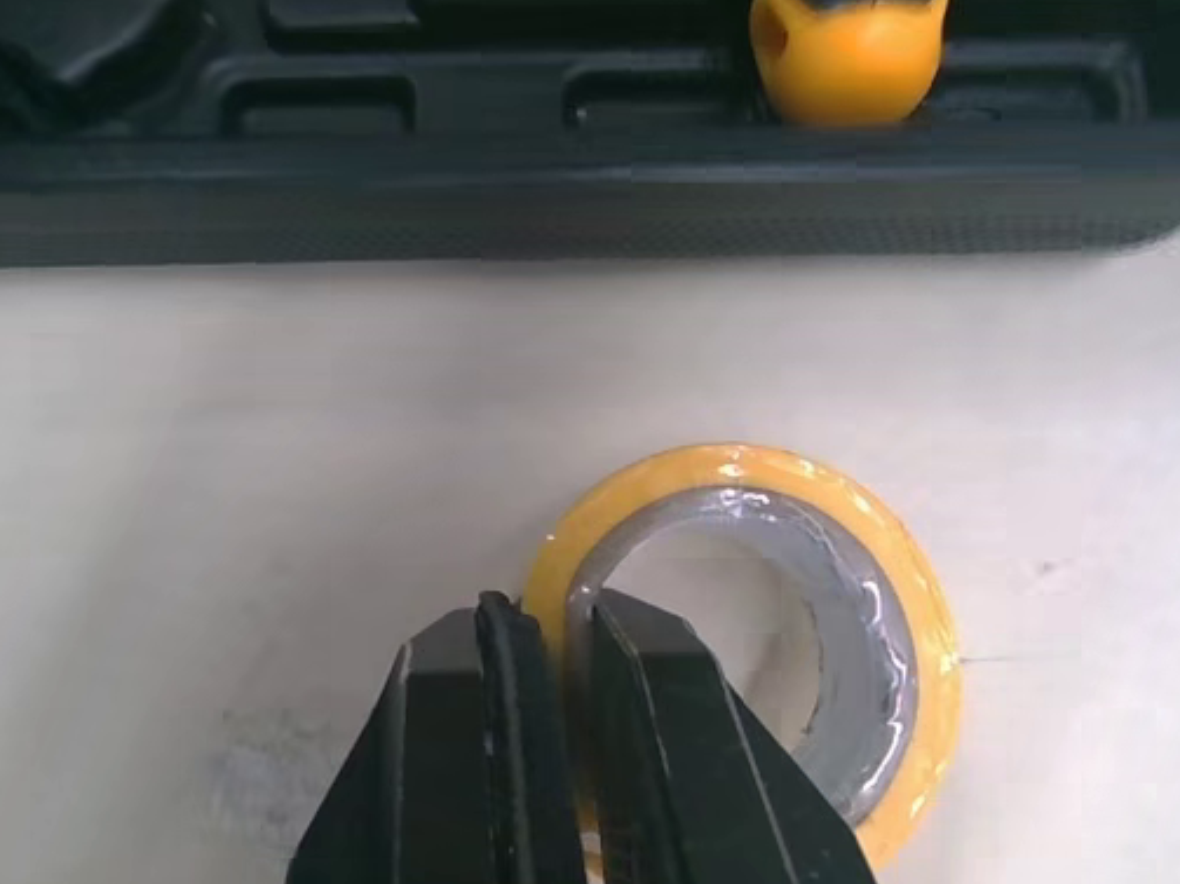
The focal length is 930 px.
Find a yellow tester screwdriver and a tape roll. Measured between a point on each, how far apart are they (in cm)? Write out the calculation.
Yellow tester screwdriver: pixel (848, 29), depth ≈ 10.8 cm
Tape roll: pixel (880, 749), depth ≈ 9.5 cm
Gap across the image ≈ 8.2 cm
Depth gap = 10.8 - 9.5 = 1.3 cm
Total distance = sqrt(gap across the image^2 + depth gap^2) = sqrt(8.2^2 + 1.3^2) = 8.3 cm
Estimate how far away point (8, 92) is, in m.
0.127
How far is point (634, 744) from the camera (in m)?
0.072
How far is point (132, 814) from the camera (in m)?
0.122
